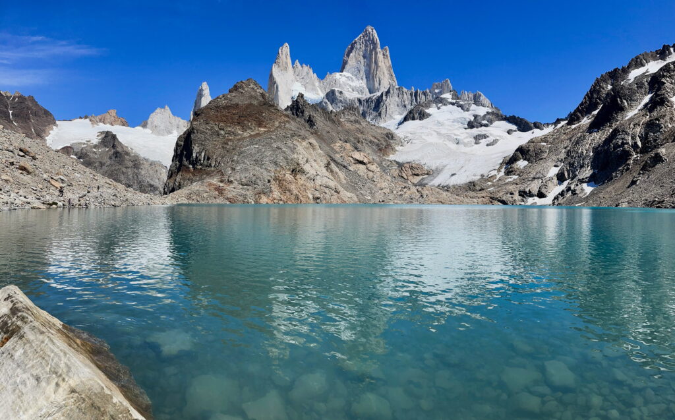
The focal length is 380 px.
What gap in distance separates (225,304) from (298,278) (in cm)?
396

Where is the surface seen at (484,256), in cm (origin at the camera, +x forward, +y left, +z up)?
(2133, -833, -265)

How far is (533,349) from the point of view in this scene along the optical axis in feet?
29.8

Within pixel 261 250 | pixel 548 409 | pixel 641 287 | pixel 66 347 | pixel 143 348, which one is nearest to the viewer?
pixel 66 347

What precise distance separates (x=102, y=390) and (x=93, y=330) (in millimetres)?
5737

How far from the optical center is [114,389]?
18.2 feet

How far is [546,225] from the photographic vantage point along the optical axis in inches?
1737

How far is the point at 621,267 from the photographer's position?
1831 centimetres

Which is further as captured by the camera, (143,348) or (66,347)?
(143,348)

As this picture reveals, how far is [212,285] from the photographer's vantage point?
14289 mm

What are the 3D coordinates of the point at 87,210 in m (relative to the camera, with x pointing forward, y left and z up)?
(53.41, 35.42, 0.00)

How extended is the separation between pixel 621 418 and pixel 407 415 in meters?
3.61

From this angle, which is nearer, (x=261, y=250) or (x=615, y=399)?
(x=615, y=399)

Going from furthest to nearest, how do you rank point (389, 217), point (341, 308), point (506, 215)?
point (506, 215) > point (389, 217) > point (341, 308)

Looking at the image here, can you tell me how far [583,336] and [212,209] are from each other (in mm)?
64886

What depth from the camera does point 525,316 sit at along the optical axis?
37.5 ft

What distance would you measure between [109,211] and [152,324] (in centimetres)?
4893

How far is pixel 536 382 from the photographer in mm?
7531

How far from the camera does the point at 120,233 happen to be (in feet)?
92.2

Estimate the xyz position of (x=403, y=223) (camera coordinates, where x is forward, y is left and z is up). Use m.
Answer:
(42.78, -7.51, -1.57)

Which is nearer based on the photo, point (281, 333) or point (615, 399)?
point (615, 399)

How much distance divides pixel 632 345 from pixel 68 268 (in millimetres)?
20061

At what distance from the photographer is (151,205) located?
253 ft
